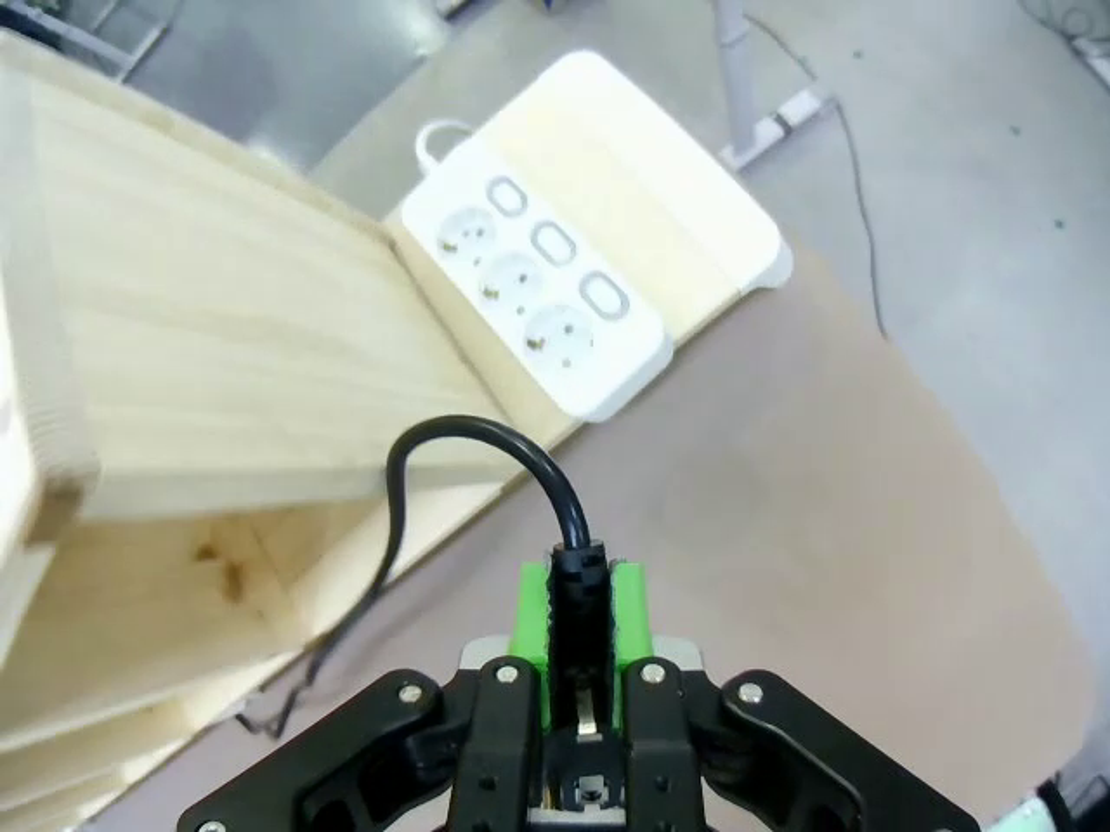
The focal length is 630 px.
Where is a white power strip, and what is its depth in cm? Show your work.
Location: (592, 342)
Edges: (490, 323), (582, 236)
Apparent span = √((582 - 490)² + (323 - 236)²) = 127 px
Actual span ≈ 6.9 cm
Depth = focal length · actual span / apparent span = 630 · 6.9 / 127 = 34.2 cm
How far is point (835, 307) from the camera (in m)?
0.365
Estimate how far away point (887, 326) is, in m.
1.177
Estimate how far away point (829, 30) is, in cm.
122.9
